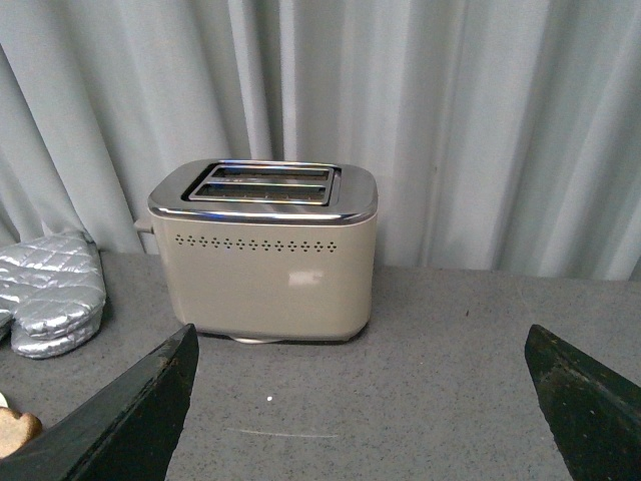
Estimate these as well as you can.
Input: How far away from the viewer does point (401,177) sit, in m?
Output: Around 0.583 meters.
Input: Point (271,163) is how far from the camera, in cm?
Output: About 50.9 centimeters.
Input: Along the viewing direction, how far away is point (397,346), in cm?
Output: It's about 48.5 centimeters away.
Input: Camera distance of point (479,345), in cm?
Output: Somewhere near 48.6 centimeters.
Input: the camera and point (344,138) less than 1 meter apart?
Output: Yes.
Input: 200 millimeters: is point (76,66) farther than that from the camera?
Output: Yes.
